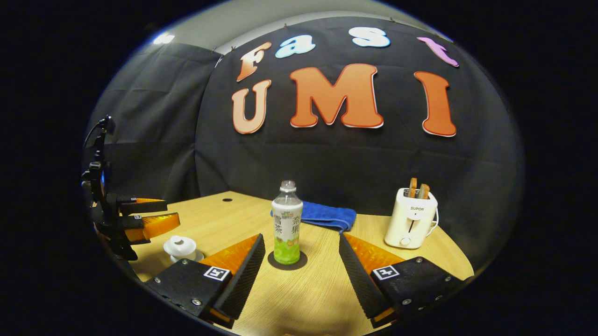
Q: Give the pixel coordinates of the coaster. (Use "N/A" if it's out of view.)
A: (288, 267)
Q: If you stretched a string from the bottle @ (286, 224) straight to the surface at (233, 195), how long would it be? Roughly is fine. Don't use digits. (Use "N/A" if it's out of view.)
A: Twenty-five inches.
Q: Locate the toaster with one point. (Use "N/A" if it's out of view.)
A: (411, 223)
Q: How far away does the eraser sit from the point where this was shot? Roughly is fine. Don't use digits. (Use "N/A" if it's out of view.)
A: N/A
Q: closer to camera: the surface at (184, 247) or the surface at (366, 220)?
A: The surface at (184, 247).
